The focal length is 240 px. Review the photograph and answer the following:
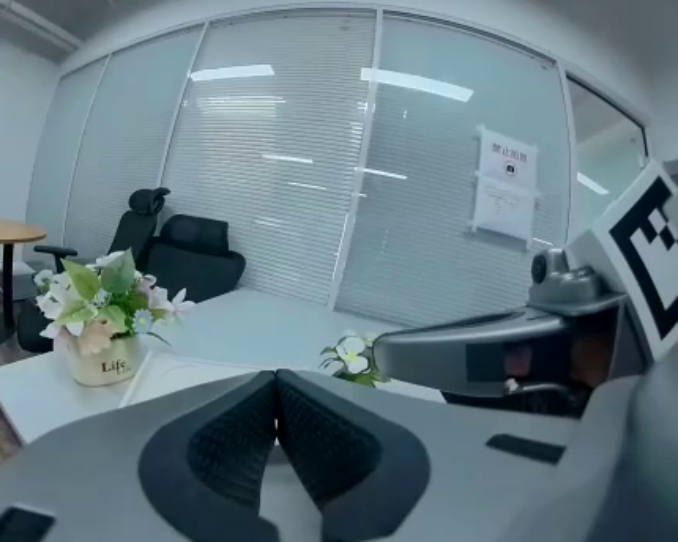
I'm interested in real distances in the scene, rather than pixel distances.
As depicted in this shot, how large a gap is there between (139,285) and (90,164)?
193.7 centimetres

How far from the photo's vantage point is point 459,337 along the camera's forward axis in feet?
0.364

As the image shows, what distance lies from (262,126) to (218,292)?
85.6cm

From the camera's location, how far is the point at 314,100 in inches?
40.32

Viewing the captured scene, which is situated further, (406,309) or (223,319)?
(406,309)

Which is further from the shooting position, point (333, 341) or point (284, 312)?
point (284, 312)

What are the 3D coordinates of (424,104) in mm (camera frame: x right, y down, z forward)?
(454, -782, 1021)

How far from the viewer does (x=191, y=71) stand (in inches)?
39.73

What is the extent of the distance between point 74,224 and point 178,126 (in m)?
1.251

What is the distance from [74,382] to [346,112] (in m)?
1.327

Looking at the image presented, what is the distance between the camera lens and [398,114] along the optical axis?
102.8 centimetres

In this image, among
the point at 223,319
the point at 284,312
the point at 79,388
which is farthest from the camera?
the point at 284,312

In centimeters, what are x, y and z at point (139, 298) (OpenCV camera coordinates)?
(-27.7, 4.4, 25.9)

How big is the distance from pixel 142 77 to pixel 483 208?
2.294 m

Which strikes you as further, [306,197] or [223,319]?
[306,197]

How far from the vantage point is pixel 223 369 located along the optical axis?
11.87 inches

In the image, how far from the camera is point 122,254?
24.1 centimetres

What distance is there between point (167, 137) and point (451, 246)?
1.645m

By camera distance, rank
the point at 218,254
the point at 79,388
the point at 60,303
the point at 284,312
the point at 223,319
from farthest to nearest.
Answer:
the point at 218,254
the point at 284,312
the point at 223,319
the point at 79,388
the point at 60,303

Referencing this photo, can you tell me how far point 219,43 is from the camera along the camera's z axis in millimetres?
995

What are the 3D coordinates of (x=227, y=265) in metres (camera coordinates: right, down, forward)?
(-0.500, -0.022, 0.996)

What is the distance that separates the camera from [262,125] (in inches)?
40.79

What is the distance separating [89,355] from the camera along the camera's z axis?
0.192 m
